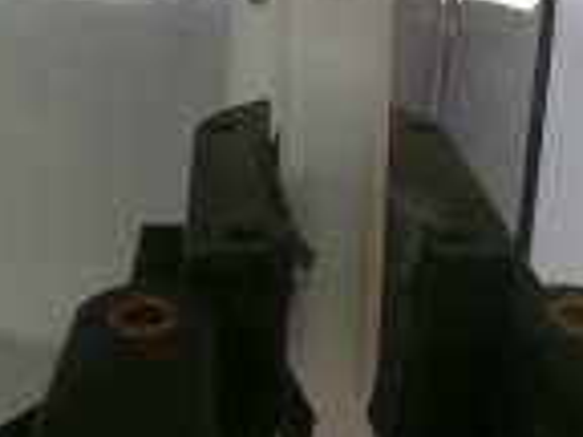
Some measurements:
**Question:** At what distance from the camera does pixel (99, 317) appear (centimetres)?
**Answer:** ~7.3 centimetres

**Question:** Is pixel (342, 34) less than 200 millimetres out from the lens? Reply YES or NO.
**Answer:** YES

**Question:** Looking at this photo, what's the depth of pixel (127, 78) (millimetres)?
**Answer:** ~200 millimetres

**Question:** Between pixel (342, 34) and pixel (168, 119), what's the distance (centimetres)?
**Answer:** ~12.4 centimetres

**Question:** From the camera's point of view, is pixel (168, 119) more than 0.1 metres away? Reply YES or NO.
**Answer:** YES

